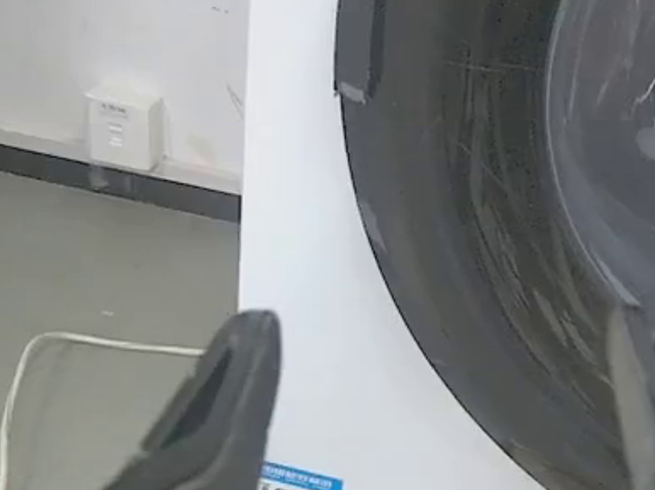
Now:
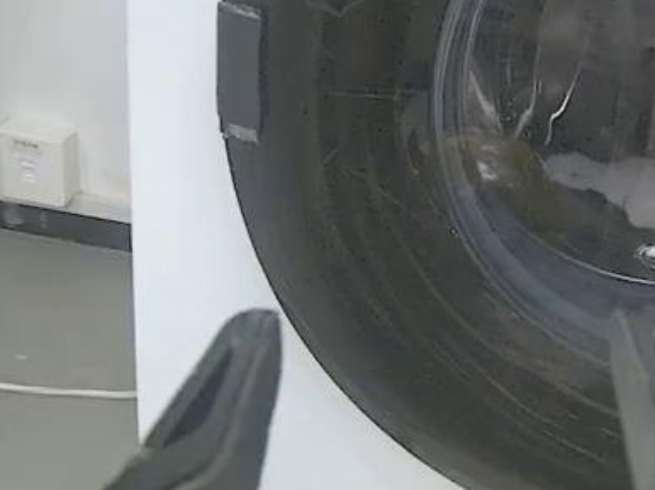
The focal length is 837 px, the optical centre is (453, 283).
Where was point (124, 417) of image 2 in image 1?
hidden
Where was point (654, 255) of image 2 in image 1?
out of view
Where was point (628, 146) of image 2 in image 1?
out of view
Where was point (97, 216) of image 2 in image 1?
[180, 181]
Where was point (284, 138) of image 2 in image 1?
[393, 102]
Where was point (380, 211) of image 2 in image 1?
[485, 175]
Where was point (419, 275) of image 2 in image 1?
[519, 239]
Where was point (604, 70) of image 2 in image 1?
out of view
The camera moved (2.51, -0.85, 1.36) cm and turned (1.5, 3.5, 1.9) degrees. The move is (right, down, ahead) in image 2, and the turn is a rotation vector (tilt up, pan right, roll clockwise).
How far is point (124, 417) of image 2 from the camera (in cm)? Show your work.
Same point in image 1: hidden, so can't triangulate
Depth ≈ 86.1 cm
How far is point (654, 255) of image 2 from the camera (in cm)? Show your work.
Same point in image 1: out of view, so can't triangulate
Depth ≈ 47.6 cm
